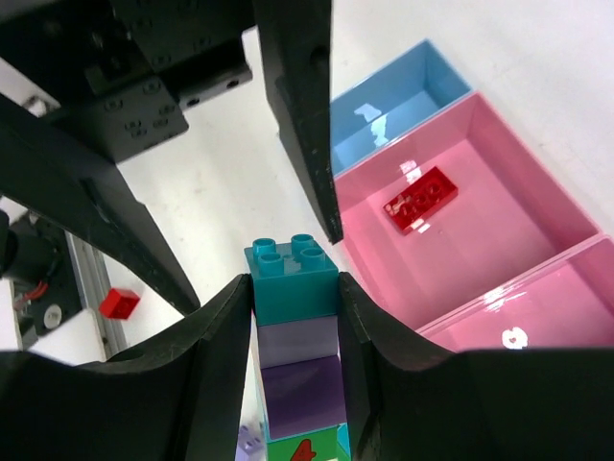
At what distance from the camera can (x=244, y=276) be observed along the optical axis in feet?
0.459

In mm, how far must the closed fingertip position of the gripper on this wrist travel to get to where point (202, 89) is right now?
91

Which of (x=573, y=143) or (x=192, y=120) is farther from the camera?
(x=192, y=120)

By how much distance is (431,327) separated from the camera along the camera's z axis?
282 millimetres

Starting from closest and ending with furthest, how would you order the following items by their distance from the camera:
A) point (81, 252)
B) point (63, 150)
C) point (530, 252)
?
point (63, 150), point (530, 252), point (81, 252)

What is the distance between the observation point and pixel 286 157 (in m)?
0.449

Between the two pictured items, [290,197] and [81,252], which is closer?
[290,197]

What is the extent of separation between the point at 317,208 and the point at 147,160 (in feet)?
1.428

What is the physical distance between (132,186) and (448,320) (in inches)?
17.27

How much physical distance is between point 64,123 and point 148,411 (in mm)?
118

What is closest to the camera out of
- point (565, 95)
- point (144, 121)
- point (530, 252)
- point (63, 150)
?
point (63, 150)

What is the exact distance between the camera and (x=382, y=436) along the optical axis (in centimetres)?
6.4

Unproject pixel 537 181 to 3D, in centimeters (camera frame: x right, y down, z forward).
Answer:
(18.3, -4.2, 30.0)

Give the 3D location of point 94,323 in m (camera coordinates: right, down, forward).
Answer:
(-0.270, 0.113, 0.473)

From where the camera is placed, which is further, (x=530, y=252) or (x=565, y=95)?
(x=565, y=95)

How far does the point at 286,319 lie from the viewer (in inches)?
5.56

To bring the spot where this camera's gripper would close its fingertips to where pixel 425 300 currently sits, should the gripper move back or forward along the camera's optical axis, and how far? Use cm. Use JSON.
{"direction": "forward", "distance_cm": 20.2}

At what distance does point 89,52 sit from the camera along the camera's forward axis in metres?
0.120

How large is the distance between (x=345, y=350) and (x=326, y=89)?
0.286ft

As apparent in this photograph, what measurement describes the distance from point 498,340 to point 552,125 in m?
0.212

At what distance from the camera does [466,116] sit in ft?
1.121

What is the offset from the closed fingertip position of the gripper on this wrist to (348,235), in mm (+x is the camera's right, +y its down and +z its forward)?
(46, -16, 242)

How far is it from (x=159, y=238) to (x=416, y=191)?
0.268 meters

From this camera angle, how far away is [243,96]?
0.497 meters

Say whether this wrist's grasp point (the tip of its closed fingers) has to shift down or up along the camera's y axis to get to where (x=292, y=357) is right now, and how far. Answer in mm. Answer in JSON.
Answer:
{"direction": "down", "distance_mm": 29}

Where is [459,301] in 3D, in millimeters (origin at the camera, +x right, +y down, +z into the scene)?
(136, 61, 341)

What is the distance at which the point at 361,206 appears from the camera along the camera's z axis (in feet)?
1.303
